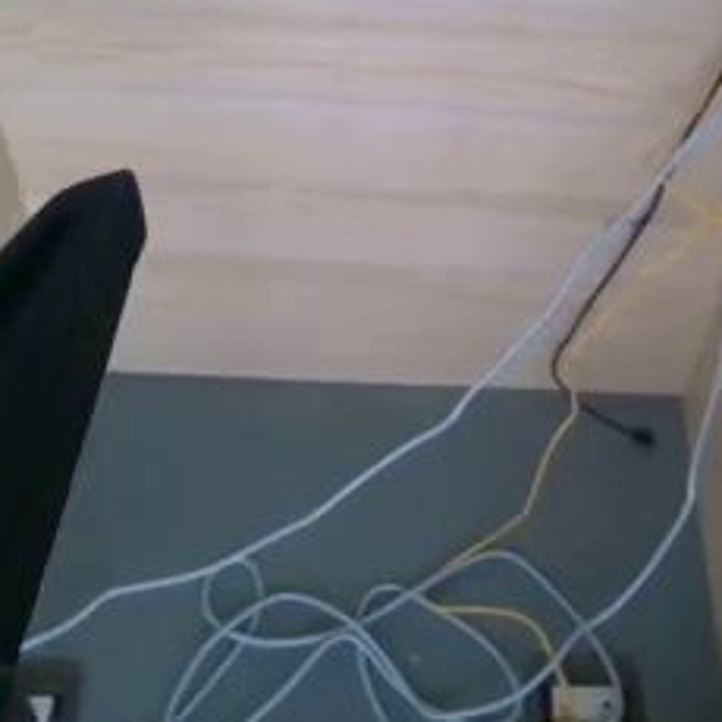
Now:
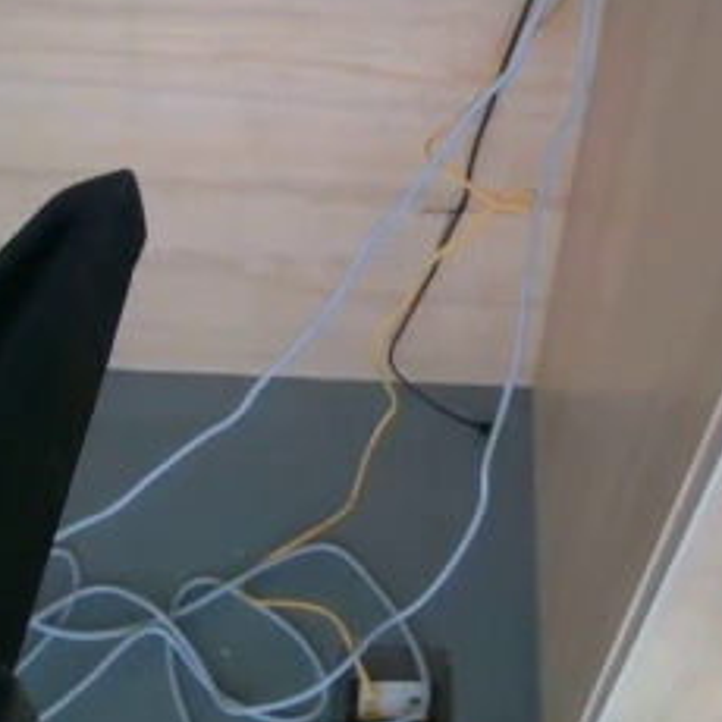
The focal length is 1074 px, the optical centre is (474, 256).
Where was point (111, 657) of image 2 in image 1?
[307, 664]
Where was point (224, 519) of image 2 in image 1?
[397, 527]
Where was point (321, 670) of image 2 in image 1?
[514, 676]
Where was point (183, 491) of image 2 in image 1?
[353, 500]
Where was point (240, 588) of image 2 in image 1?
[422, 595]
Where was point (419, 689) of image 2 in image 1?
[610, 694]
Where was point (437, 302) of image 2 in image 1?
[605, 312]
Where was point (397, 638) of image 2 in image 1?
[586, 644]
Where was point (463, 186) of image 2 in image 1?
[653, 199]
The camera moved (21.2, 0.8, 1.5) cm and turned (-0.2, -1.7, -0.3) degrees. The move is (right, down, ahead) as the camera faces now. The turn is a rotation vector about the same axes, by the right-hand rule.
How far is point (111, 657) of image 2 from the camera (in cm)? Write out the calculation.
In image 1: (307, 664)
Lens distortion: small
Without the rotation = (307, 664) rotated by (0.2, 1.7, 0.3) degrees = (338, 657)
Parallax in x = 338 - 111 = 227 px
Pixels from centre = 338 - 474 = -136 px
Depth = (focal length · move right - pixels from centre · move ahead) / parallax = (1074 · 21.2 - (-136) · 1.5) / 227 = (22768.8 - (-204)) / 227 = 22972.8 / 227 = 101.2 cm
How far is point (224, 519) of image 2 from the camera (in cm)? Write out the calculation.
In image 1: (397, 527)
Lens distortion: small
Without the rotation = (397, 527) rotated by (0.2, 1.7, 0.3) degrees = (428, 522)
Parallax in x = 428 - 224 = 204 px
Pixels from centre = 428 - 474 = -46 px
Depth = (focal length · move right - pixels from centre · move ahead) / parallax = (1074 · 21.2 - (-46) · 1.5) / 204 = (22768.8 - (-69)) / 204 = 22837.8 / 204 = 112.0 cm
